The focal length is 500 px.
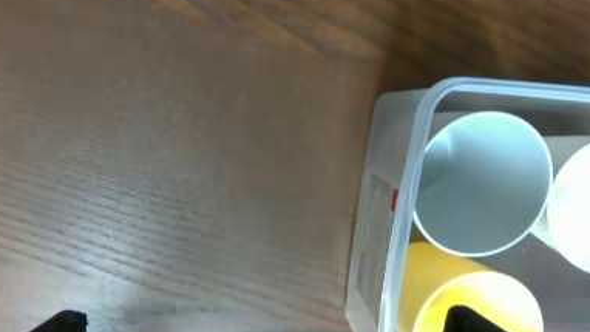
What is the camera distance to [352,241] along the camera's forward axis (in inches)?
13.98

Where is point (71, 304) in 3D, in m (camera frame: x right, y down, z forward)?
(-0.149, 0.093, 0.324)

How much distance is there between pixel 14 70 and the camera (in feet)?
0.953

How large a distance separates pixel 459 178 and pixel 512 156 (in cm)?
5.3

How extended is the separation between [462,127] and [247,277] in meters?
0.169

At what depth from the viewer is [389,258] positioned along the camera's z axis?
0.257 m

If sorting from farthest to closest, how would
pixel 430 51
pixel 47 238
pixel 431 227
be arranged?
pixel 430 51 → pixel 47 238 → pixel 431 227

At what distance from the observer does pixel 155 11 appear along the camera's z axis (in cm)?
30.1

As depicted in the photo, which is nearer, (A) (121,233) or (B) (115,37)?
(B) (115,37)

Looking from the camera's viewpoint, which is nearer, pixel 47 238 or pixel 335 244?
pixel 47 238

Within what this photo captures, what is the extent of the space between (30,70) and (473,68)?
0.287 m

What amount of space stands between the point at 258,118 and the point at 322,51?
0.194 ft

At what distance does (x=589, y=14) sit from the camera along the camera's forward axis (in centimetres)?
35.7

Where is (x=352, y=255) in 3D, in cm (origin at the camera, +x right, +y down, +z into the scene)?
(3.9, 6.2, 35.5)

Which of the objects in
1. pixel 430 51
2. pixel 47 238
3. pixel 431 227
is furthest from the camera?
pixel 430 51

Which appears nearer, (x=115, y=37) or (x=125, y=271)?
(x=115, y=37)

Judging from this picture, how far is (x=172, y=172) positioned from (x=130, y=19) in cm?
9.9

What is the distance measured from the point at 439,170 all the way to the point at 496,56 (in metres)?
0.086

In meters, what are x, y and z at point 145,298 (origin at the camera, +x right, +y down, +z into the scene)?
(-0.101, 0.090, 0.334)

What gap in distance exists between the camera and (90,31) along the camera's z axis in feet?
0.969

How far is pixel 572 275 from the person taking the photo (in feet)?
1.296

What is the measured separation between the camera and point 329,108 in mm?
334

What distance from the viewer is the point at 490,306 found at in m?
0.288
